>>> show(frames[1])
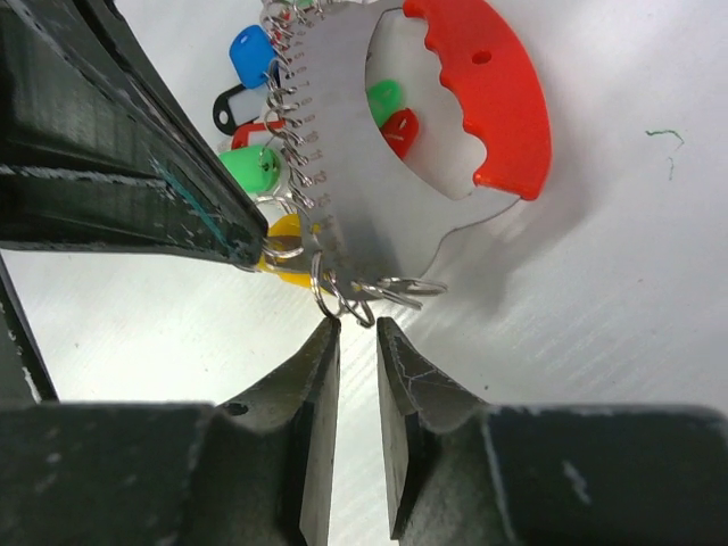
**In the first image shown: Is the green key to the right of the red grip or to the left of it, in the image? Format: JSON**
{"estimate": "left"}

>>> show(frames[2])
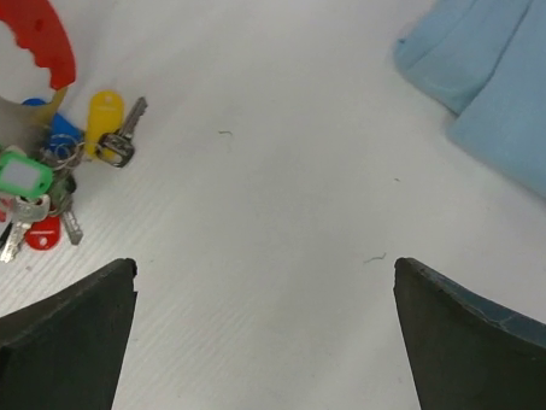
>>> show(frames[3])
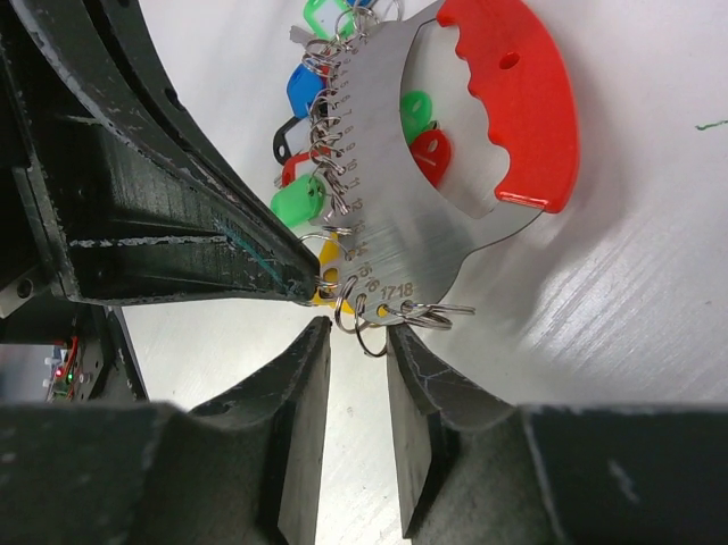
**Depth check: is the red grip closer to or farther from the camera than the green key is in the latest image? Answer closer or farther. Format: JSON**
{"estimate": "closer"}

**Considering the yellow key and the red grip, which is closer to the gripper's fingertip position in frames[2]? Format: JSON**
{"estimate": "red grip"}

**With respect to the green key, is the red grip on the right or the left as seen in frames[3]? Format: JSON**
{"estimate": "right"}

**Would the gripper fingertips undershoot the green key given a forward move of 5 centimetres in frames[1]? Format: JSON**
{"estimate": true}

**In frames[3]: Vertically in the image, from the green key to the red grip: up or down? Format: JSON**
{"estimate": "up"}

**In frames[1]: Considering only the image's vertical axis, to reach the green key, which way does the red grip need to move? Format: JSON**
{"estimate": "down"}

